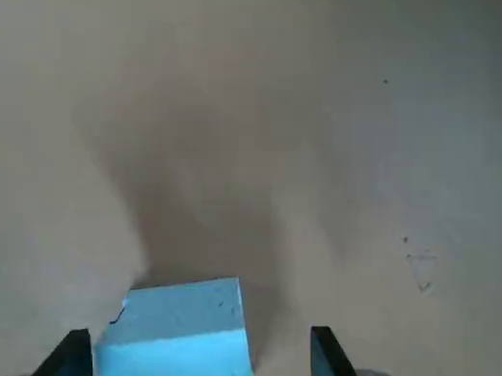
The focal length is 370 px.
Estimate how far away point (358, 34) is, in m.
0.182
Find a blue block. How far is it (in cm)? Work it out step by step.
Pixel: (175, 366)
Edge pixels: (99, 371), (248, 352)
Size in pixels = √((248 - 99)² + (371 - 352)²) = 150 px
Actual size ≈ 5.6 cm
Depth = focal length × actual size / size in pixels = 370 × 5.6 / 150 = 13.8 cm
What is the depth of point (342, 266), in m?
0.194
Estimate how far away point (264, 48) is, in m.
0.181
